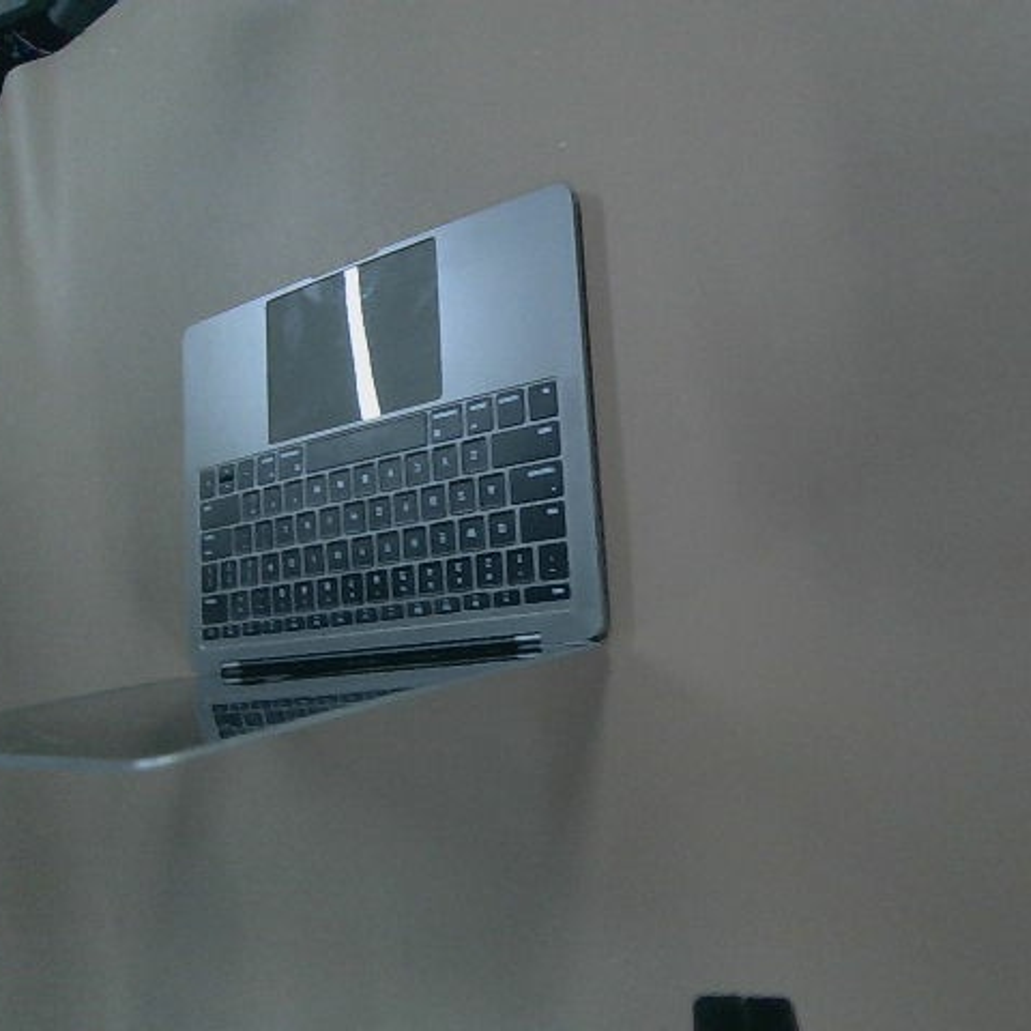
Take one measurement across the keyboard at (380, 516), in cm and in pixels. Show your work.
Physical size ≈ 10.3 cm
Edge pixels: (369, 426), (393, 622)
Size in the image = √((393 − 369)² + (622 − 426)²) = 197 px
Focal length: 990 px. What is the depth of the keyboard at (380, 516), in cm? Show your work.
Depth = focal length × physical size / size in the image = 990 × 10.3 / 197 = 51.8 cm
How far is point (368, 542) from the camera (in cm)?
51.1
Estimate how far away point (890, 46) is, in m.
0.386
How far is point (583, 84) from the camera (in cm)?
46.9
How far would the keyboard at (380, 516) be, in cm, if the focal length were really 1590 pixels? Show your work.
Depth = focal length × physical size / size in the image = 1590 × 10.3 / 197 = 83.1 cm
